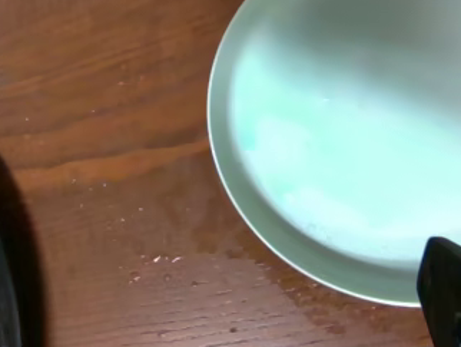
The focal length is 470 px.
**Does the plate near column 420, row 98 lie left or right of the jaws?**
right

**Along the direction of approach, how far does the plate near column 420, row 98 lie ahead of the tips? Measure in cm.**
around 15.1 centimeters

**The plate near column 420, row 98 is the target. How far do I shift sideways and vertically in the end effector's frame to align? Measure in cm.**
right: 12.3 centimeters and down: 2.4 centimeters

